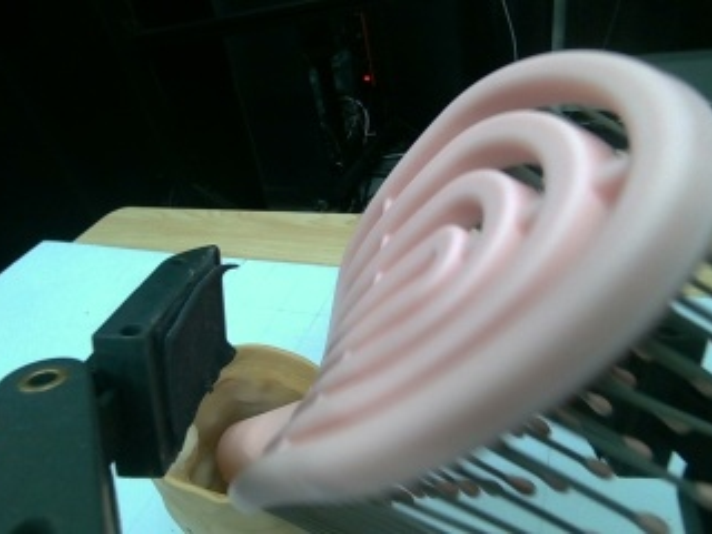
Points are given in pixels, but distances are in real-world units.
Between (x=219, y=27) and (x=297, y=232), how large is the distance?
33.24 inches

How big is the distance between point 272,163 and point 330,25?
678mm

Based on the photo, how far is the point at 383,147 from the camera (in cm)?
189.3

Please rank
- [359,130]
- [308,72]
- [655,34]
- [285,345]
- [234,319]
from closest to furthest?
[285,345] → [234,319] → [655,34] → [308,72] → [359,130]

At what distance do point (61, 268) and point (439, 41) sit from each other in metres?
1.41

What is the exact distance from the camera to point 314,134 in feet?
5.07

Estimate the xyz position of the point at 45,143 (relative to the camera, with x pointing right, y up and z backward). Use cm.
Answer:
(-78.2, 31.1, -117.6)

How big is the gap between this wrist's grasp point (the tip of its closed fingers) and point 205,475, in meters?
0.12

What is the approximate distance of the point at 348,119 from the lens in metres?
1.82

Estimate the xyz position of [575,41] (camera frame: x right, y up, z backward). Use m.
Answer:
(0.612, 0.633, -1.373)

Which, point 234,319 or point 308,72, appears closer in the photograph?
point 234,319

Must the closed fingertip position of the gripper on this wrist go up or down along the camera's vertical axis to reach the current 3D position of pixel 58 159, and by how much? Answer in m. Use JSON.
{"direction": "up", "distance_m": 0.287}

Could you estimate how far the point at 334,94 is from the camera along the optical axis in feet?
5.86

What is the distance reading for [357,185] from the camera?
1.72 m

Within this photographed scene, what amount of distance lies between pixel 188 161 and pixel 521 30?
105.1 cm

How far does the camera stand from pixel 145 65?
1272 millimetres

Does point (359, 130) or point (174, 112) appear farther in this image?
point (359, 130)

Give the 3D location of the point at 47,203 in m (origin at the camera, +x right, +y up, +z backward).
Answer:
(-0.791, 0.163, -1.200)

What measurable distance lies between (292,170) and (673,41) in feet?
3.56

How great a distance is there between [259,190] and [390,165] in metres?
0.67

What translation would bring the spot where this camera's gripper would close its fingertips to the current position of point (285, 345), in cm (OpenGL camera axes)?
(-4.9, -4.4, -19.6)

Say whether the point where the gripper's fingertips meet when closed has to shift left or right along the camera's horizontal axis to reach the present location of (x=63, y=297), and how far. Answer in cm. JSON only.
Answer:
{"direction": "left", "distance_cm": 25.8}

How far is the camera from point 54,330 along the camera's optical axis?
0.37 m

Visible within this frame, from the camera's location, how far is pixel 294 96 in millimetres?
1462

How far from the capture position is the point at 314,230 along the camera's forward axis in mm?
438

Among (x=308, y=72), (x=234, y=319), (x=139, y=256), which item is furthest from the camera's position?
(x=308, y=72)
